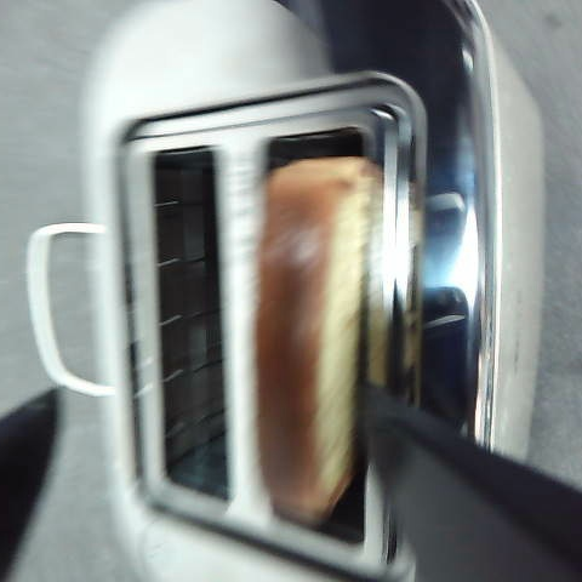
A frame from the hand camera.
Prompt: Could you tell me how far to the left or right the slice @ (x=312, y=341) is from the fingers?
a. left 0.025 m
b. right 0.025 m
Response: b.

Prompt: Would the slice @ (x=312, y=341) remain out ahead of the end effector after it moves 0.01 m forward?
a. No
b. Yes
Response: b.

